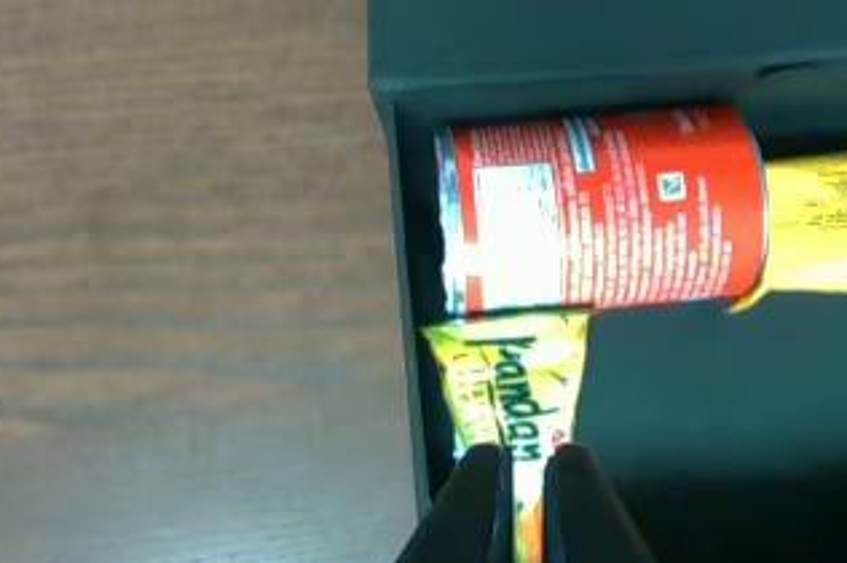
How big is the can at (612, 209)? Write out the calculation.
Physical size ≈ 9.9 cm
Edges: (444, 223), (765, 198)
Size in the image = √((765 − 444)² + (223 − 198)²) = 322 px
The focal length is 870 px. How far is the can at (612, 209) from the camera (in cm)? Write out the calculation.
Depth = focal length × physical size / size in the image = 870 × 9.9 / 322 = 26.7 cm
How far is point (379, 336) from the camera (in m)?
0.32
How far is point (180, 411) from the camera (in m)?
0.31
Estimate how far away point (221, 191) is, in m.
0.33
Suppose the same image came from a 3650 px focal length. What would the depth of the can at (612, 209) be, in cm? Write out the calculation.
Depth = focal length × physical size / size in the image = 3650 × 9.9 / 322 = 112.2 cm
